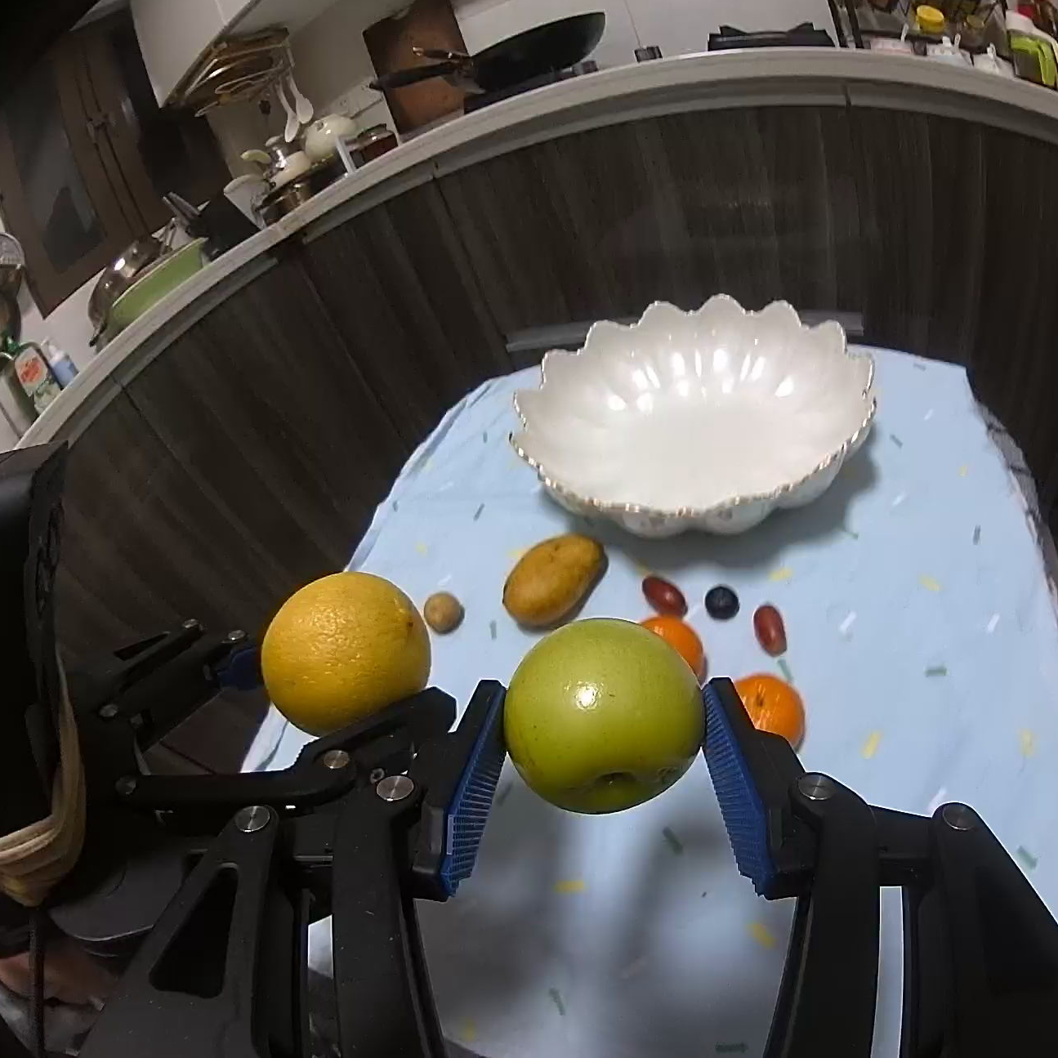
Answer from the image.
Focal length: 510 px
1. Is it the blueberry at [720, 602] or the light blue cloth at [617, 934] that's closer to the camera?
the light blue cloth
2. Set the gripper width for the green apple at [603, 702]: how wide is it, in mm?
45 millimeters
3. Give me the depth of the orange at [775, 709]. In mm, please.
223 millimeters
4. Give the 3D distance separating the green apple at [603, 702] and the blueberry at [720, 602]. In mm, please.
212 millimeters
